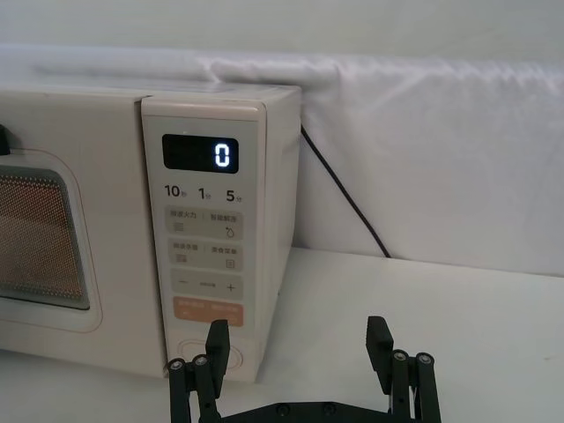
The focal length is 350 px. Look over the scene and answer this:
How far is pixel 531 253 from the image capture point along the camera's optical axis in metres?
0.514

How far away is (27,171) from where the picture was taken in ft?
0.850

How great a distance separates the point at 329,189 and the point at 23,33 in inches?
24.29

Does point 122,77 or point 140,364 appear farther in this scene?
point 122,77

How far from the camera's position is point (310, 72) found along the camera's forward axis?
0.467 meters

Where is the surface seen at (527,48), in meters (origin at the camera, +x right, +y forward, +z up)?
(0.367, 0.513, 0.248)

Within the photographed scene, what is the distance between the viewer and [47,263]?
0.967 ft

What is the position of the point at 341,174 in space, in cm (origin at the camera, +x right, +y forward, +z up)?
(9.0, 52.1, 6.0)

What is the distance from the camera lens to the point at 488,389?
1.092 feet

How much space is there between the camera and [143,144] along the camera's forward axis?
238 mm

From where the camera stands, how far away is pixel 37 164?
10.00 inches

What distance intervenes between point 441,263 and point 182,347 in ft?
1.390

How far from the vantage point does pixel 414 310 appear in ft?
1.444

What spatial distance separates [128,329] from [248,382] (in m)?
0.122

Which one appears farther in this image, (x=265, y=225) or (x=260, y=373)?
(x=260, y=373)

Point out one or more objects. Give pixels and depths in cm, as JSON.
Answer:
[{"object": "keypad panel", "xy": [204, 238], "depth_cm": 25.6}]

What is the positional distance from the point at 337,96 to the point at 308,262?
24.7cm

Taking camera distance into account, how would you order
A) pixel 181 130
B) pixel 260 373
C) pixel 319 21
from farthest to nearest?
pixel 319 21
pixel 260 373
pixel 181 130
